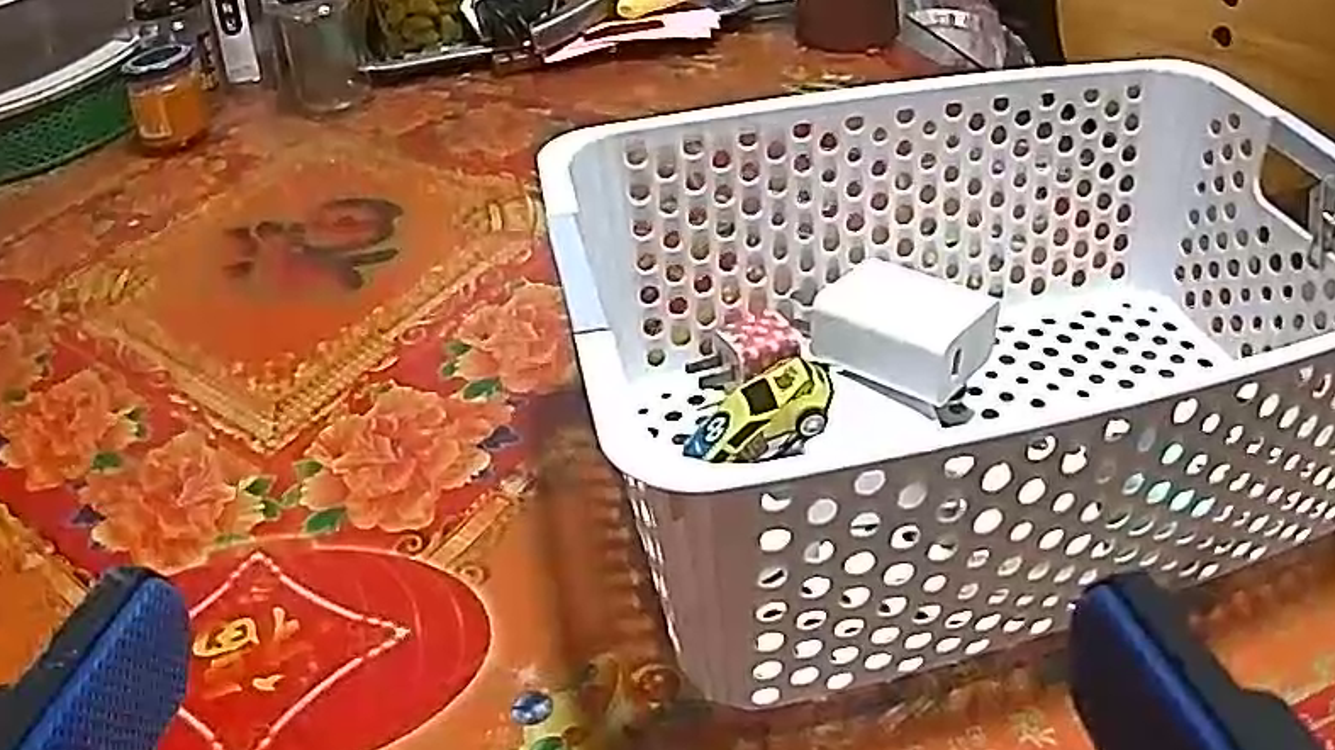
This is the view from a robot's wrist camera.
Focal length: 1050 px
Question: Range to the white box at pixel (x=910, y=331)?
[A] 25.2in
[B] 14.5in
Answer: [B] 14.5in

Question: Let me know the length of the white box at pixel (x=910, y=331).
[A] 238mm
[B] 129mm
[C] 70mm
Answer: [C] 70mm

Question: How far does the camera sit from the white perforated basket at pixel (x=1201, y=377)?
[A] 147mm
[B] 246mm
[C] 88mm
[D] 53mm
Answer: [B] 246mm

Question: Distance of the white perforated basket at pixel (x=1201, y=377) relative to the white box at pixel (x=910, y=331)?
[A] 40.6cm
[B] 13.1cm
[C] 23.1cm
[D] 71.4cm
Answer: [B] 13.1cm

